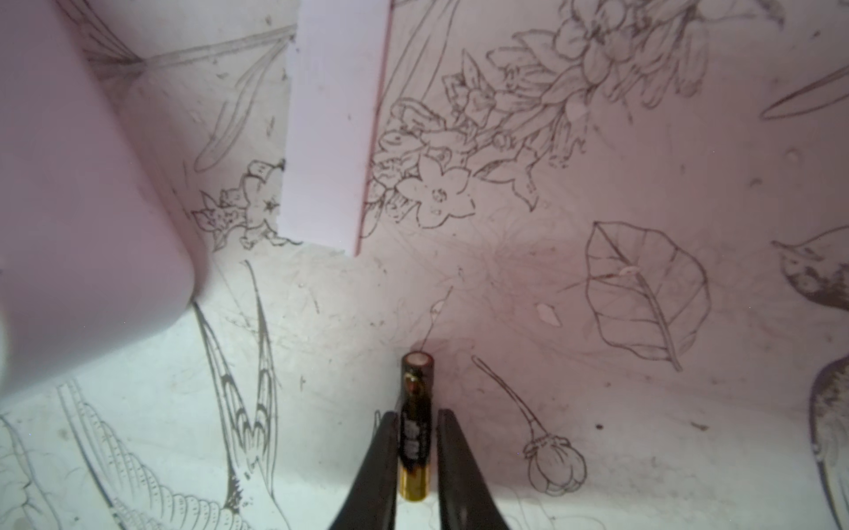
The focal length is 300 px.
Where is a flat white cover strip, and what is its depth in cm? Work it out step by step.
Pixel: (333, 124)
Opposite edges: (288, 116), (374, 128)
Apparent span = √((374 − 288)² + (128 − 116)²) = 87 px
Actual span ≈ 2.6 cm
Distance = focal length × actual span / apparent span = 300 × 2.6 / 87 = 9.0 cm
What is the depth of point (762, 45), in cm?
7.8
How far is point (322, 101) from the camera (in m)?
0.09
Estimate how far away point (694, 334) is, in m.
0.09
